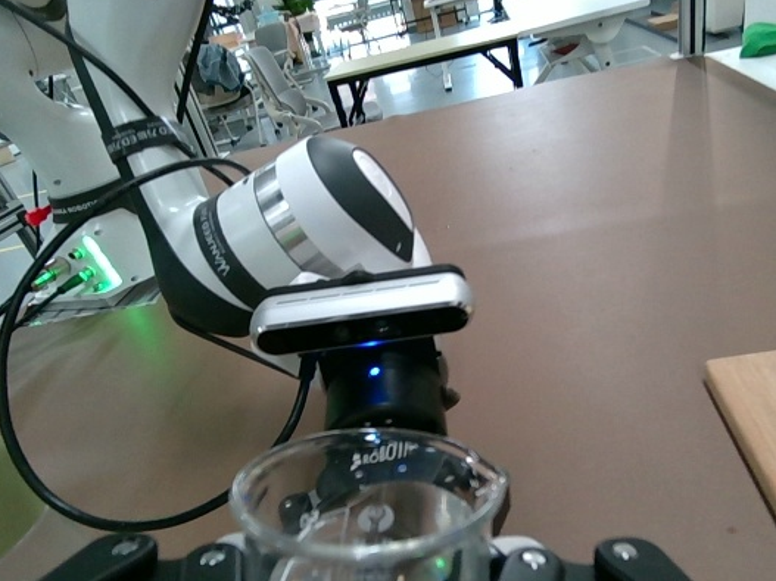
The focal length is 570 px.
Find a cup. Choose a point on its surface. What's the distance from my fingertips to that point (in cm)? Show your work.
Where the fingertips would meet: pixel (390, 508), depth ~ 16.4 cm
Cup: pixel (367, 522), depth ~ 13.5 cm
Ahead = object depth - fingertip depth = 13.5 - 16.4 = -2.9 cm
Right of the fingertips ~ -0.4 cm
Down from the fingertips ~ -0.7 cm
Total distance = sqrt(ahead**2 + right**2 + down**2) = sqrt((-2.9)**2 + (-0.4)**2 + (-0.7)**2) = 3.0 cm
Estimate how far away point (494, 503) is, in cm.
12.3
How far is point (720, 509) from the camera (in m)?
0.328
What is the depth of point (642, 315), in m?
0.499
